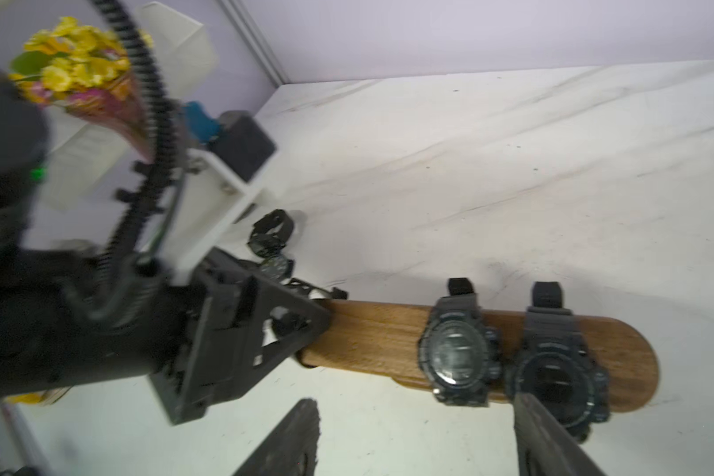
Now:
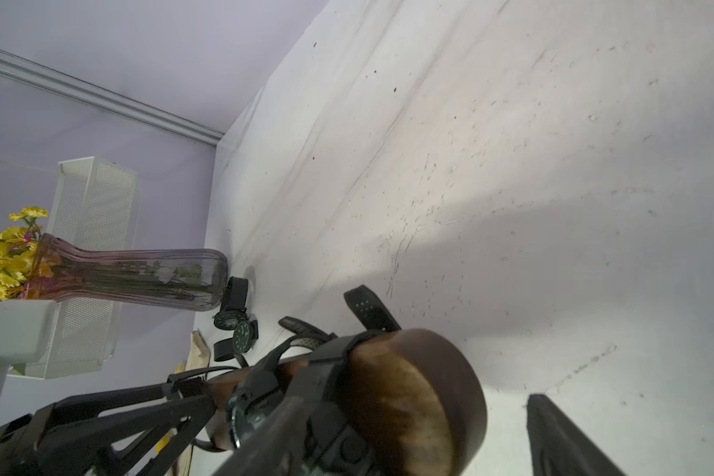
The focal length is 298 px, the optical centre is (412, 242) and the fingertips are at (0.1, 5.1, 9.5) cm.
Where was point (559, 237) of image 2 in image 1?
[652, 321]
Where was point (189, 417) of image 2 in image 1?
[310, 321]
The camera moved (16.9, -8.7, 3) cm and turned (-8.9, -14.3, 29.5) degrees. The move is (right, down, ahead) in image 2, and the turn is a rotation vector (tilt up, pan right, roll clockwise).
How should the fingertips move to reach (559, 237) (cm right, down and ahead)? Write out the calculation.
Same point in image 1: (652, 321)
Lens distortion: small
Without the rotation = (652, 321) rotated by (8.9, 14.3, -29.5) degrees = (807, 102)
Parallax in x = 807 - 559 = 248 px
Pixels from centre = 807 - 412 = 395 px
Depth = (focal length * move right - pixels from centre * move ahead) / parallax = (298 * 16.9 - 395 * 3) / 248 = (5036.2 - 1185) / 248 = 3851.2 / 248 = 15.5 cm
Right of the camera = (x - centre x) * depth / focal length = (559 - 412) * 15.5 / 298 = 7.6 cm
Down from the camera = (y - centre y) * depth / focal length = (237 - 242) * 15.5 / 298 = -0.3 cm
Offset = (right, down, depth) - fingertips = (7.6, -0.3, 15.5) - (0.1, 5.1, 9.5) = (7.5, -5.4, 6.0) cm
Is that point where the fingertips would close? no
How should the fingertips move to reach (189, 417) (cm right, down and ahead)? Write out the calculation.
Same point in image 1: (310, 321)
Lens distortion: small
Without the rotation = (310, 321) rotated by (8.9, 14.3, -29.5) degrees = (424, 292)
Parallax in x = 424 - 189 = 235 px
Pixels from centre = 424 - 412 = 12 px
Depth = (focal length * move right - pixels from centre * move ahead) / parallax = (298 * 16.9 - 12 * 3) / 235 = (5036.2 - 36) / 235 = 5000.2 / 235 = 21.3 cm
Right of the camera ~ -16.0 cm
Down from the camera ~ 11.7 cm
Offset = (right, down, depth) - fingertips = (-16.0, 11.7, 21.3) - (0.1, 5.1, 9.5) = (-16.1, 6.6, 11.8) cm
Is that point where the fingertips would close? no
